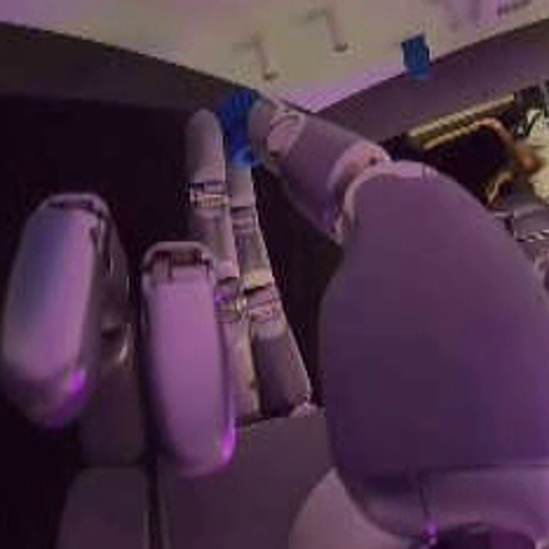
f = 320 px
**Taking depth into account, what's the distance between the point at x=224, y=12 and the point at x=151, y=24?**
Approximately 0.033 metres.

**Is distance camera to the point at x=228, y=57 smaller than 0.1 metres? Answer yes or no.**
No.

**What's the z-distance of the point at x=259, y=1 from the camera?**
Approximately 0.122 metres.

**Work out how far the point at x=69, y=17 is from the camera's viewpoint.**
Approximately 0.090 metres.

